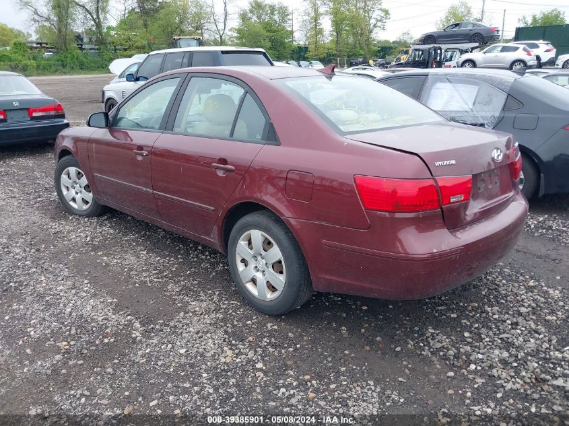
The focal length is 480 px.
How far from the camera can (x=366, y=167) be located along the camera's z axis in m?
2.60

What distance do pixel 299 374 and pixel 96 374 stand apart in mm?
1159

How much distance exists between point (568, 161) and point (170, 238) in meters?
4.06

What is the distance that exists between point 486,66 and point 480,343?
23694 millimetres

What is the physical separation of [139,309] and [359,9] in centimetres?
6588

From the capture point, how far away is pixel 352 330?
3139mm

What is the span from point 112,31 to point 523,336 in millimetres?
64107

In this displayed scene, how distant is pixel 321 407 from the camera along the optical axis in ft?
8.11

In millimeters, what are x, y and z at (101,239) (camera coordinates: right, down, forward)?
(-1807, 259, 4754)

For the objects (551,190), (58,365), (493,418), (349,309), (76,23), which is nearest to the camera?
(493,418)

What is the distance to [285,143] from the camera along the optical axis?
302cm

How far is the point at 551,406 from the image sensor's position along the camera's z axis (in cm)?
242

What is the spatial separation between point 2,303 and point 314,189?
8.27ft

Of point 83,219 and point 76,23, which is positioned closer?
point 83,219

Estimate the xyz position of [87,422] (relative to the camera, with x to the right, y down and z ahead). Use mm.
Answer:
(-986, 1050, 2408)

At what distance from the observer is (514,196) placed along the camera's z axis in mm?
3258

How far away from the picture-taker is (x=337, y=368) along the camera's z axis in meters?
2.77

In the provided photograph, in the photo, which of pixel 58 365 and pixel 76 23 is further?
pixel 76 23

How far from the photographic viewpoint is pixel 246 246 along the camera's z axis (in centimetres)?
331

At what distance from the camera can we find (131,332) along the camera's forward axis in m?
3.16

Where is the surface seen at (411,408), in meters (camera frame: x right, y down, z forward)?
(0.65, 1.00, 2.45)

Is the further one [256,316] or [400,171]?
[256,316]

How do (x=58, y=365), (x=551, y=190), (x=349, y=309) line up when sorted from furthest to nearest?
(x=551, y=190) → (x=349, y=309) → (x=58, y=365)
